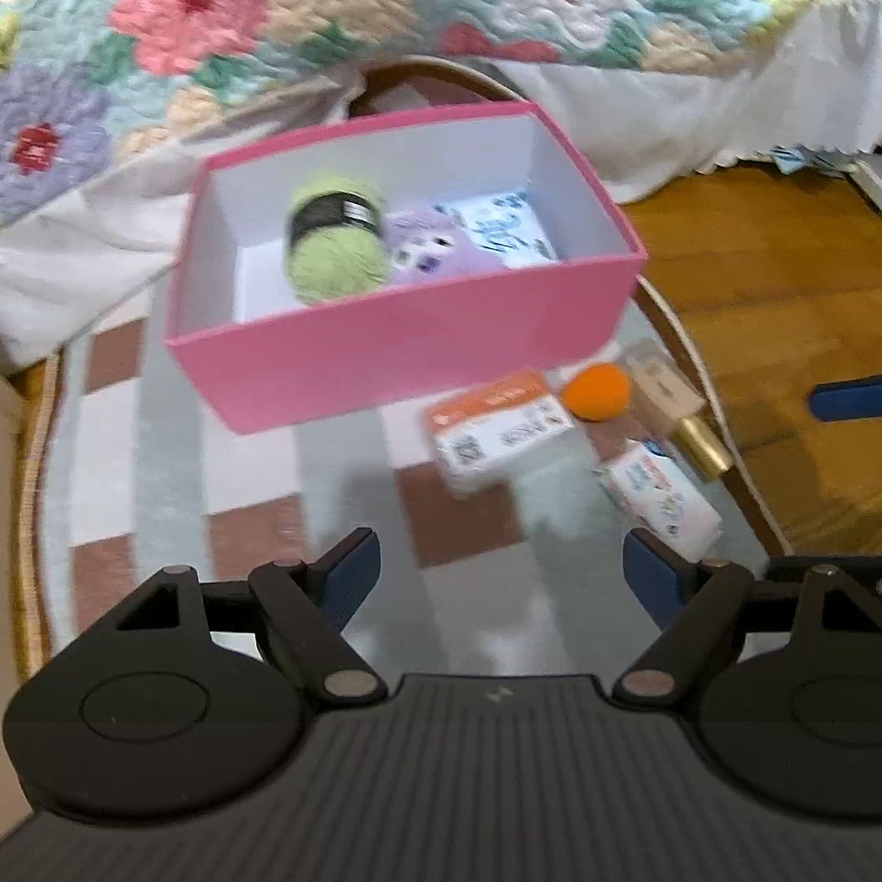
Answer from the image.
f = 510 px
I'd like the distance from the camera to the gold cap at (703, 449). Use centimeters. Approximately 32.0 centimeters.
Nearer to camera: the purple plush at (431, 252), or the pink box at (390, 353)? The pink box is nearer the lens.
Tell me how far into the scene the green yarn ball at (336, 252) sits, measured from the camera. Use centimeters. The depth is 33.0 centimeters.
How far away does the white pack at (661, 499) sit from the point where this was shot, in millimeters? Its depth is about 301 millimeters.
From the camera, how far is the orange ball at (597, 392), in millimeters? 324 millimeters or so.
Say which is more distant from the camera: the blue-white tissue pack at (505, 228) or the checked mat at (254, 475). The farther one is the blue-white tissue pack.
